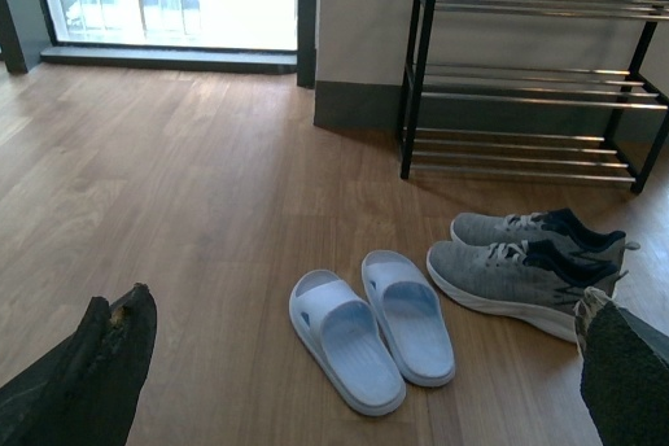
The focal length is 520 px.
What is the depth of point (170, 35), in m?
1.90
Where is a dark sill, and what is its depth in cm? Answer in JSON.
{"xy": [206, 60], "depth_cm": 165.3}
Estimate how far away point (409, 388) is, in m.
0.66
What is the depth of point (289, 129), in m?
1.27
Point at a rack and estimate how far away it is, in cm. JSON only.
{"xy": [595, 157], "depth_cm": 116.9}
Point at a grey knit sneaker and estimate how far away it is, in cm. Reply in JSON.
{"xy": [527, 283], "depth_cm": 72.2}
